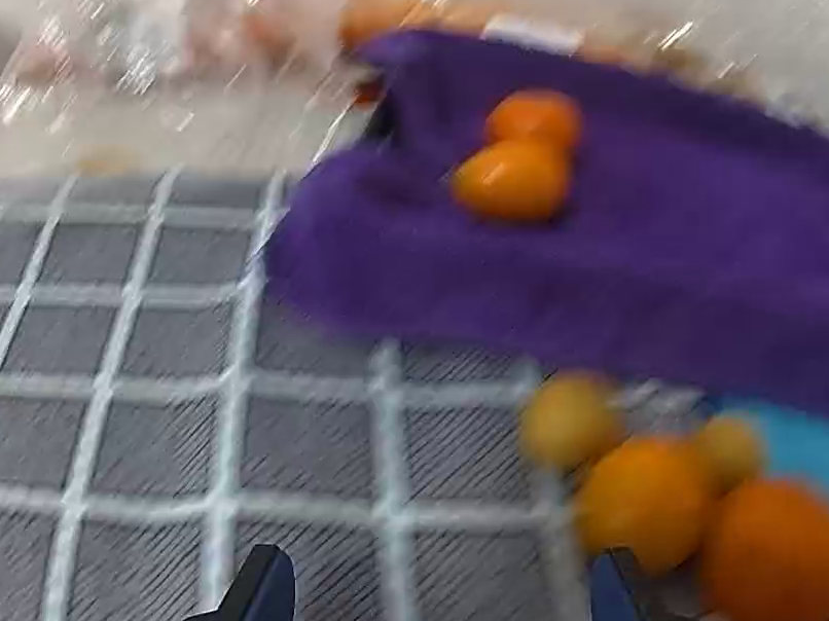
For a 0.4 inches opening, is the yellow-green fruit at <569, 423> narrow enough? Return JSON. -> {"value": false}
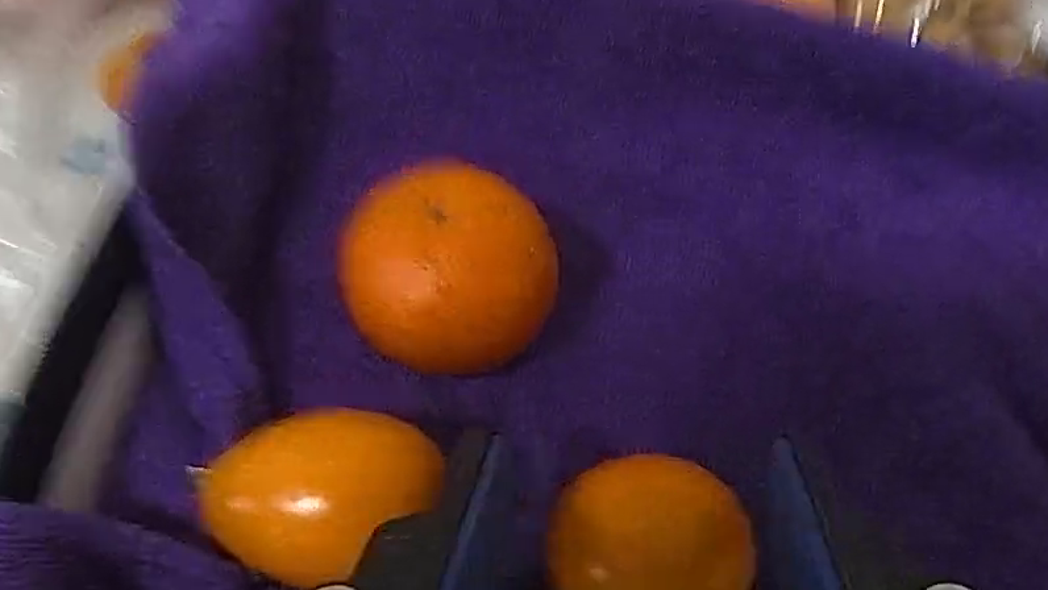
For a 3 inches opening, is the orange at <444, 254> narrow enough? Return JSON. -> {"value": true}
